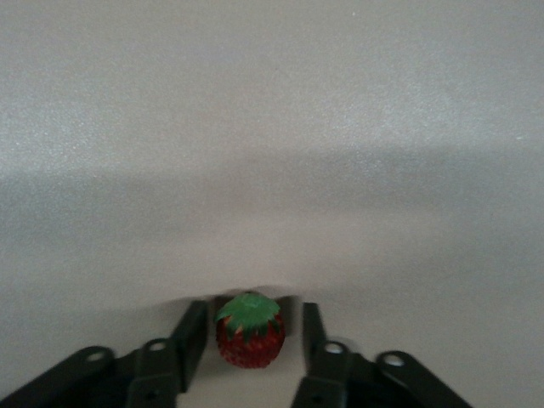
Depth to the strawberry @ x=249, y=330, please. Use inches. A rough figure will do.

5 inches

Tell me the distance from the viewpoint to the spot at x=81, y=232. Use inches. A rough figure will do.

6 inches

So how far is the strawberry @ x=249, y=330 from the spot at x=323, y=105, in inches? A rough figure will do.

4 inches

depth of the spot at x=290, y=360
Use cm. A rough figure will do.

17 centimetres

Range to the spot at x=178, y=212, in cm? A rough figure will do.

15 centimetres

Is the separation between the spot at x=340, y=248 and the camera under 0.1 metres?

no

